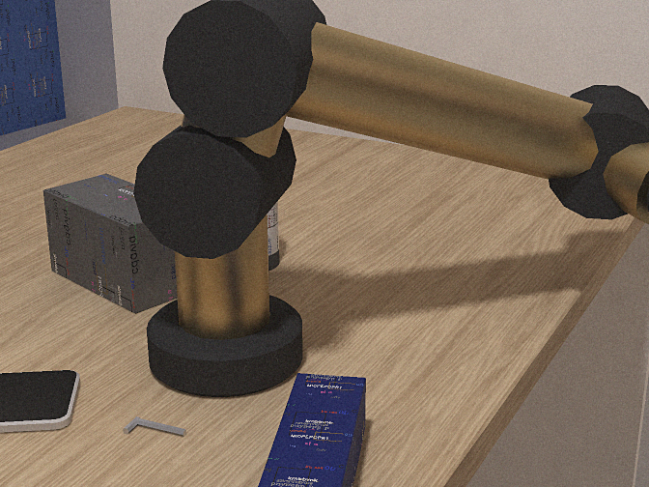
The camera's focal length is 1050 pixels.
**The box at pixel (107, 243) nearer to the lens than the hex key at pixel (154, 426)? True or false?**
False

**Tell me: point (559, 213) or point (226, 20), which is nearer the camera? Tell me briefly.**
That would be point (226, 20).

**farther from camera: point (194, 270) or point (80, 189)? Tell me briefly.**
Point (80, 189), I'd say.

**How far is point (467, 50) from me, looking through this camera? Tell me briefly.**
The depth is 124.4 centimeters.

**Which one is more distant from the lens: point (315, 86) or point (311, 204)? Tell me briefly.**
point (311, 204)

